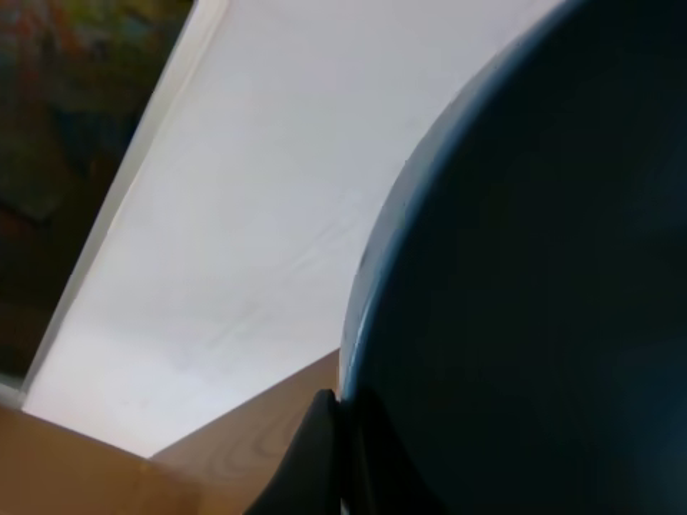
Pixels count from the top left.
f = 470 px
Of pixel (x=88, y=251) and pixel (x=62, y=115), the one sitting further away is pixel (x=62, y=115).
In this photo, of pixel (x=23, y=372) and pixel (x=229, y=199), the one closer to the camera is pixel (x=229, y=199).
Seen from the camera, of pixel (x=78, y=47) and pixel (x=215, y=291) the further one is pixel (x=78, y=47).
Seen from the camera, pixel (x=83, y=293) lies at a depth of 69.6 centimeters.
